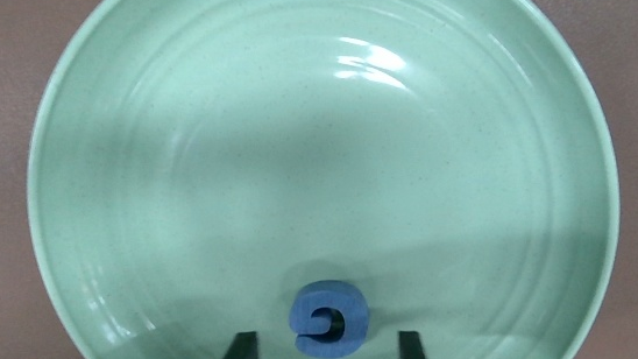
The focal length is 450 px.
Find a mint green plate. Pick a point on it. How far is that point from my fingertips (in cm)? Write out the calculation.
Where the fingertips would meet: at (326, 353), depth ≈ 16.4 cm
Mint green plate: at (309, 99), depth ≈ 16.2 cm
Ahead = object depth - fingertip depth = 16.2 - 16.4 = -0.2 cm
Right of the fingertips ≈ -0.6 cm
Down from the fingertips ≈ -9.2 cm
Distance = √(ahead² + right² + down²) = √((-0.2)² + (-0.6)² + (-9.2)²) = 9.2 cm
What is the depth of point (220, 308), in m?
0.181
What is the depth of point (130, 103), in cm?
16.0
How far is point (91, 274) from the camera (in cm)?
16.5
